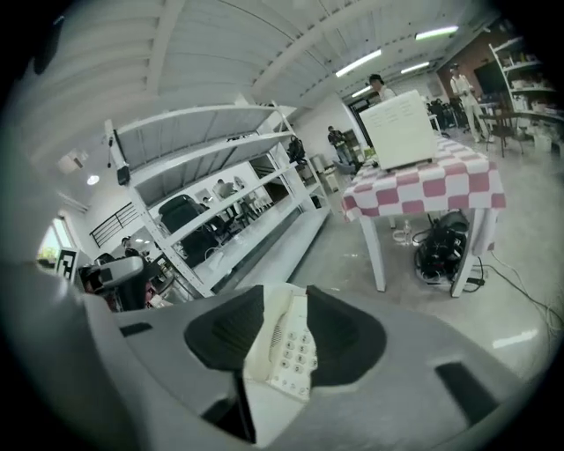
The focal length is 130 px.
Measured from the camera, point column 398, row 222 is 1.184 meters away.
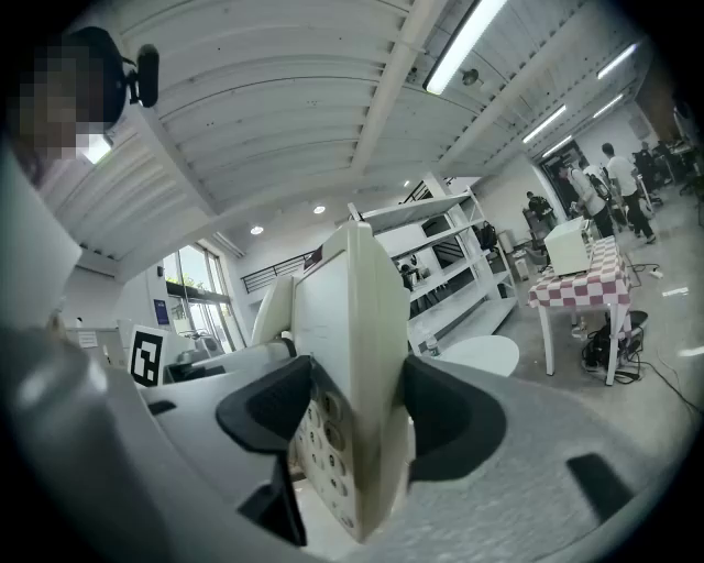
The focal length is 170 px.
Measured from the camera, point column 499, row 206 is 4.207 meters away.
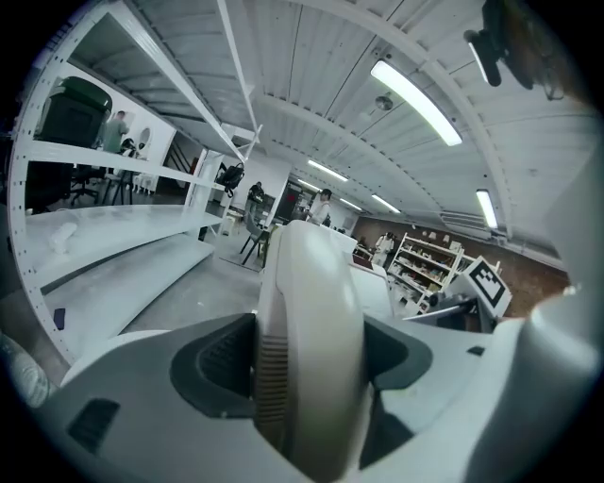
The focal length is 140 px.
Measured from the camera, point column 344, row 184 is 4.842 meters away.
